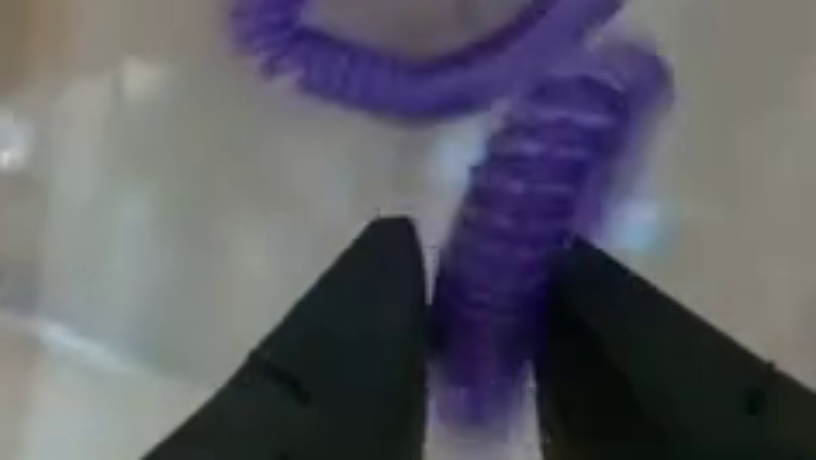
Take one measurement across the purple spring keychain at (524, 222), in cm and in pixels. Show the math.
True size ≈ 1.0 cm
Edges: (464, 193), (570, 245)
Size in the image = √((570 - 464)² + (245 - 193)²) = 118 px
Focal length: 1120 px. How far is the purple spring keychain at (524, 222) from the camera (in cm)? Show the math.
Depth = focal length × true size / size in the image = 1120 × 1.0 / 118 = 9.5 cm
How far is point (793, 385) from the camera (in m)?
0.073
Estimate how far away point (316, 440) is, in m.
0.065
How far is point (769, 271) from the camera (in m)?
0.210
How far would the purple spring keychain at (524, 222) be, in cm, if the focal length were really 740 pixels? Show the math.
Depth = focal length × true size / size in the image = 740 × 1.0 / 118 = 6.3 cm
